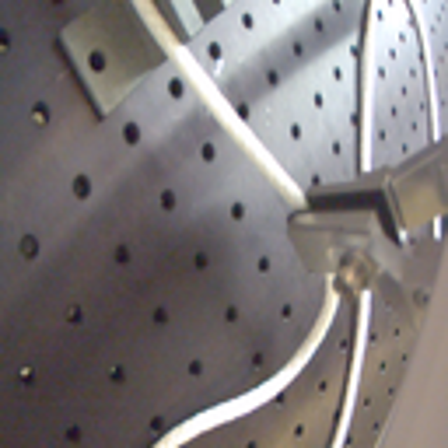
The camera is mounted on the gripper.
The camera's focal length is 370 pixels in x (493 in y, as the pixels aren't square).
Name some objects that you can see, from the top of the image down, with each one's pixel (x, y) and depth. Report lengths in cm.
metal bracket: [110, 50], 12.3 cm
white cable: [183, 61], 12.0 cm
white cable: [365, 138], 21.1 cm
perforated metal panel: [152, 278], 13.9 cm
white cable: [351, 393], 21.0 cm

